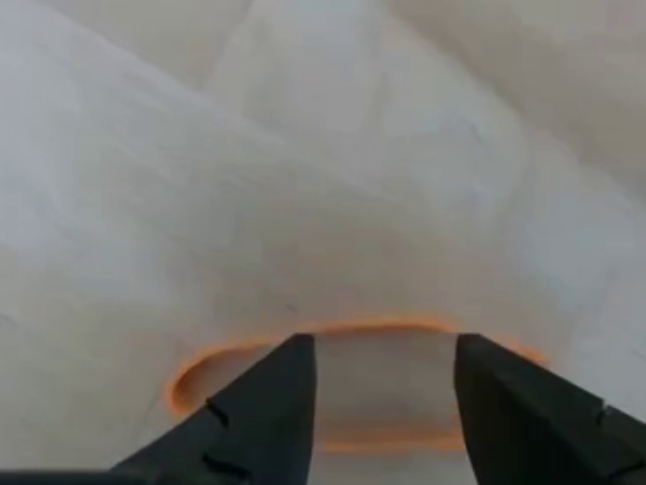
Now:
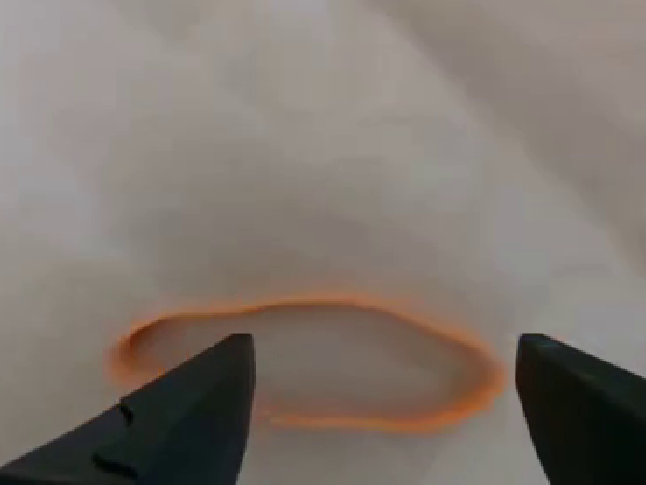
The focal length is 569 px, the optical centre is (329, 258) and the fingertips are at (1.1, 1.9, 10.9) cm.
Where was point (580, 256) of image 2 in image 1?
[632, 254]
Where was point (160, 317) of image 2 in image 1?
[205, 356]
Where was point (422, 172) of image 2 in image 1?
[461, 183]
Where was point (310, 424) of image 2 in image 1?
[363, 448]
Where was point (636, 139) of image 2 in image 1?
out of view
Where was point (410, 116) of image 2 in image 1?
[444, 127]
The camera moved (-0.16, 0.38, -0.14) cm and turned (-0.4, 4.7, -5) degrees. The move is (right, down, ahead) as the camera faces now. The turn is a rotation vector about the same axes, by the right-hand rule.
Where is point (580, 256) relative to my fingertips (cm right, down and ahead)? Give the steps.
In image 1: (632, 254)
Lens distortion: small
Without the rotation = (632, 254) rotated by (0.4, -4.7, 5) degrees = (574, 274)
Shift in y = 274 - 256 = 18 px
Pixels from centre = 274 - 258 = 16 px
Depth = (focal length × move down - pixels from centre × move ahead) / shift = (569 × 0.38 - 16 × (-0.14)) / 18 = (216.22 - (-2.24)) / 18 = 218.46 / 18 = 12.1 cm
Right of the camera = (x - centre x) × depth / focal length = (580 - 329) × 12.1 / 569 = 5.3 cm
Down from the camera = (y - centre y) × depth / focal length = (256 - 258) × 12.1 / 569 = 0.0 cm
From the fingertips = (right, down, depth) - fingertips = (5.3, 0.0, 12.1) - (1.1, 1.9, 10.9) = (4.2, -1.9, 1.2) cm
Between the fingers? no
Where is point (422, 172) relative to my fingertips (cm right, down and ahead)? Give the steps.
In image 1: (461, 183)
Lens distortion: small
Without the rotation = (461, 183) rotated by (0.4, -4.7, 5) degrees = (419, 190)
Shift in y = 190 - 172 = 18 px
Pixels from centre = 190 - 258 = -68 px
Depth = (focal length × move down - pixels from centre × move ahead) / shift = (569 × 0.38 - (-68) × (-0.14)) / 18 = (216.22 - 9.52) / 18 = 206.7 / 18 = 11.5 cm
Right of the camera = (x - centre x) × depth / focal length = (422 - 329) × 11.5 / 569 = 1.9 cm
Down from the camera = (y - centre y) × depth / focal length = (172 - 258) × 11.5 / 569 = -1.7 cm
From the fingertips = (right, down, depth) - fingertips = (1.9, -1.7, 11.5) - (1.1, 1.9, 10.9) = (0.8, -3.6, 0.6) cm
Between the fingers? no
